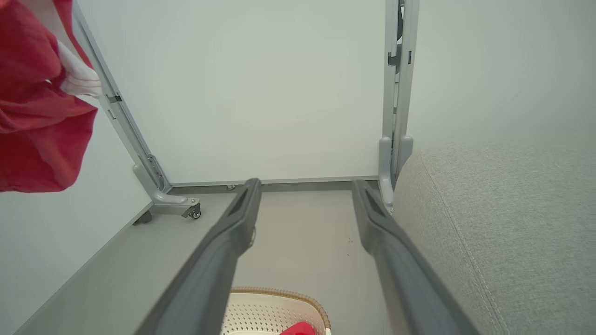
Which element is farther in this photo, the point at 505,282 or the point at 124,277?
the point at 124,277

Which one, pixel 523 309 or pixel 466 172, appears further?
pixel 466 172

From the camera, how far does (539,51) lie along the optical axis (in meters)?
0.580

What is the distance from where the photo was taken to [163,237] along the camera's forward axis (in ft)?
2.898

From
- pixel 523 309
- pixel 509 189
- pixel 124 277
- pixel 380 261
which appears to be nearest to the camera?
pixel 380 261

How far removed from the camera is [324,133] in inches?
32.02

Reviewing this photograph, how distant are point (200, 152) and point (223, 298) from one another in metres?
0.962

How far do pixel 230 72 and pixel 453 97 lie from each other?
708 millimetres

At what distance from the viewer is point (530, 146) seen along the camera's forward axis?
388 millimetres

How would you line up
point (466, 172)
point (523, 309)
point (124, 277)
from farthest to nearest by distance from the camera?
point (124, 277), point (466, 172), point (523, 309)

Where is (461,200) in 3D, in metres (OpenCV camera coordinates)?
(0.248, 0.051, 0.340)

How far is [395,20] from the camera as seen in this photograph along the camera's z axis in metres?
0.614

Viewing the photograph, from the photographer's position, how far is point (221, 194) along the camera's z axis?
106.7 cm

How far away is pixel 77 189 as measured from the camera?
683mm

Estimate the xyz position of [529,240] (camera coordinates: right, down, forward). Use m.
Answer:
(0.268, 0.084, 0.252)

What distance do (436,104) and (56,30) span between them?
0.820 m

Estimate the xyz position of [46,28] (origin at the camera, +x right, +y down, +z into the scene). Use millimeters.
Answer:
(-160, -89, 135)

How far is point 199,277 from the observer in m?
0.064

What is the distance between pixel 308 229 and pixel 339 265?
175 millimetres

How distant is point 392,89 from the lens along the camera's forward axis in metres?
0.704

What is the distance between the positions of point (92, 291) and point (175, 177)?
497 mm

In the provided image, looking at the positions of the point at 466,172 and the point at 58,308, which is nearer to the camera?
the point at 466,172

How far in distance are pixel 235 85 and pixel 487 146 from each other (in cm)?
71.0
